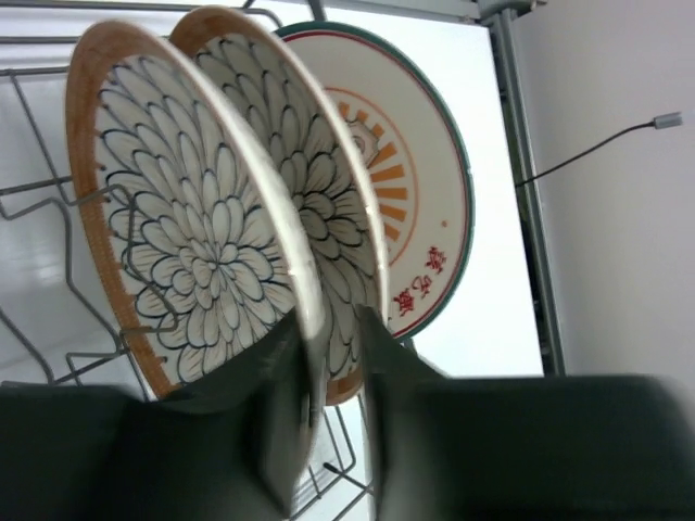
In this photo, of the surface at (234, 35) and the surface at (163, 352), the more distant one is the surface at (163, 352).
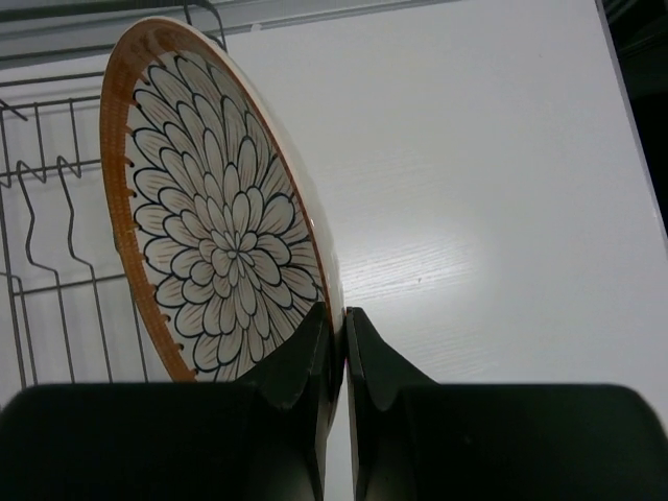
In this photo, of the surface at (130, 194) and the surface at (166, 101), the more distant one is the surface at (130, 194).
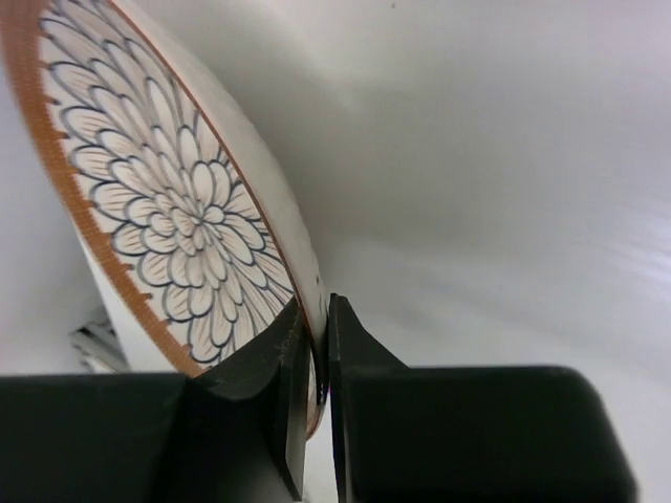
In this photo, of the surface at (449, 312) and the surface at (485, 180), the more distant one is the surface at (449, 312).
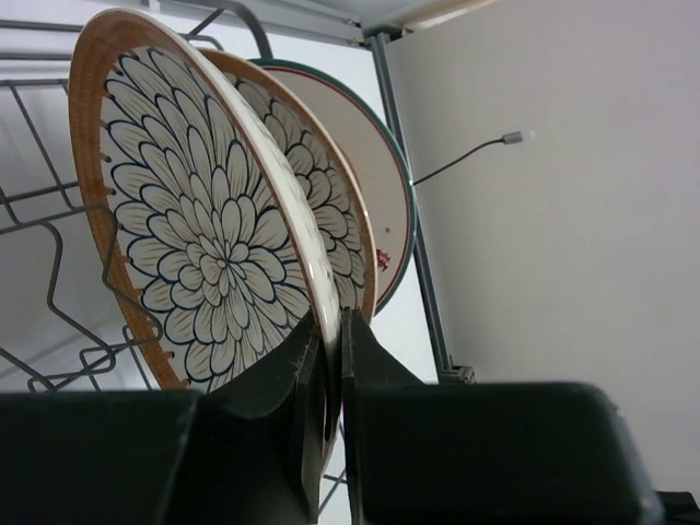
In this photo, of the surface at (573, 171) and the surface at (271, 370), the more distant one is the surface at (573, 171).
